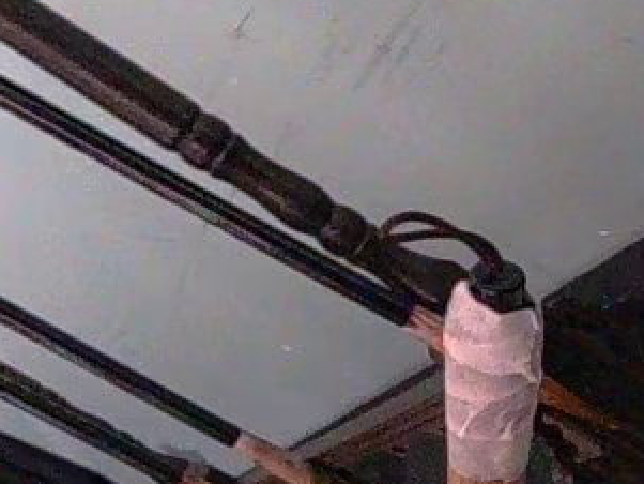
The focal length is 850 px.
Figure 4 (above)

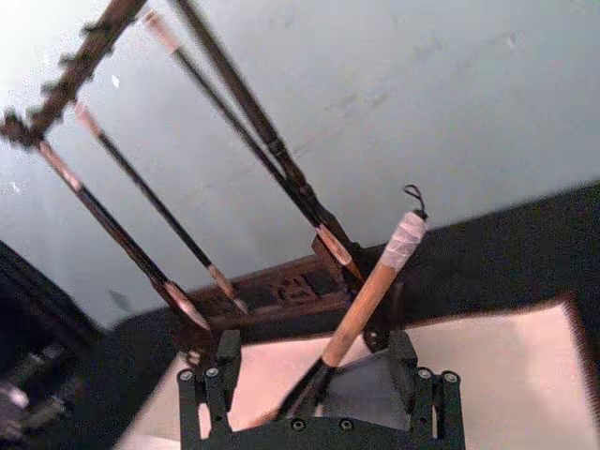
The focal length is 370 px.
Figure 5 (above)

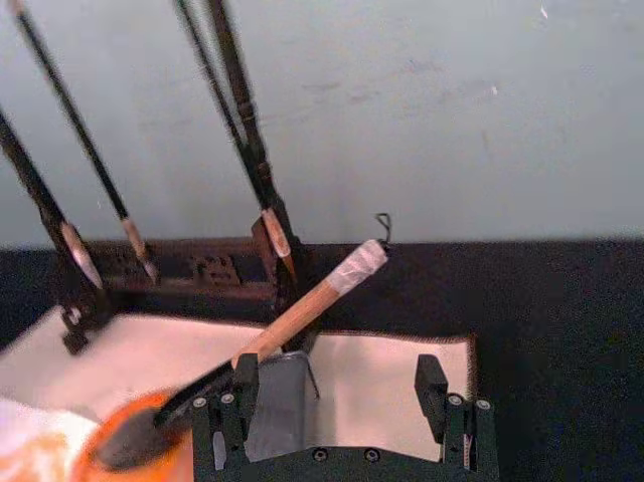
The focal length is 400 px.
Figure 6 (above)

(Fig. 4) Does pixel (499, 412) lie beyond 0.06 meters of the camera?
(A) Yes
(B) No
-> A
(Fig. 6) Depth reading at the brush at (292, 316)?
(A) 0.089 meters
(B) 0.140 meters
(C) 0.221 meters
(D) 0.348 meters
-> C
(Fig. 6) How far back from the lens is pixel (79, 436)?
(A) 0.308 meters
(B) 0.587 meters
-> A
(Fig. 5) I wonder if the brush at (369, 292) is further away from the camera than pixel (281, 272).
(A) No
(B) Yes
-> A
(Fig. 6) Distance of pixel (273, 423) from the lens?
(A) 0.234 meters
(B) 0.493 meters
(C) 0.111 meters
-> A
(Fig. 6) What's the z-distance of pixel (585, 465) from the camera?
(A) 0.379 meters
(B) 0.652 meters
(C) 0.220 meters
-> C
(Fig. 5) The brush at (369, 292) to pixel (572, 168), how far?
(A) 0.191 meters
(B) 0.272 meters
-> B
